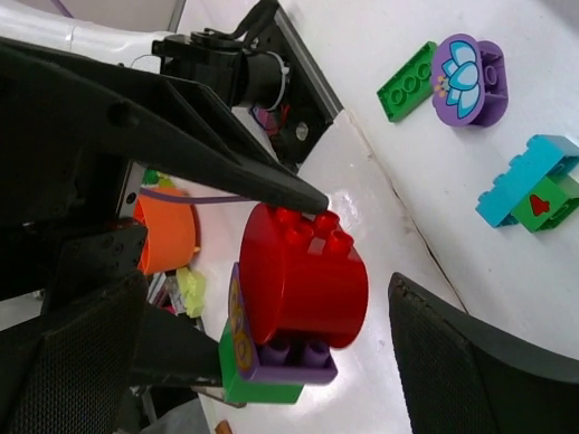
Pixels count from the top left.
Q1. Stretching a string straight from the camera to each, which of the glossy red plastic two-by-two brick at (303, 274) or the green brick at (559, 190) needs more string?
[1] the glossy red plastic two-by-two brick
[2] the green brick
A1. 2

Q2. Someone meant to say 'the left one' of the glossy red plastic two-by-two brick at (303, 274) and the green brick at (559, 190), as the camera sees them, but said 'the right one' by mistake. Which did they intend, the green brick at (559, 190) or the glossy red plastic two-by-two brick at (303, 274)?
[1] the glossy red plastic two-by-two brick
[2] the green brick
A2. 1

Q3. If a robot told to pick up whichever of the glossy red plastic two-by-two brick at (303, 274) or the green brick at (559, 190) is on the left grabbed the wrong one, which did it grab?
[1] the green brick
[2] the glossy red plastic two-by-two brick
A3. 1

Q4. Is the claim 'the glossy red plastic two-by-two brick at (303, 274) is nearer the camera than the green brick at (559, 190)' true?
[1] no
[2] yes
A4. 2

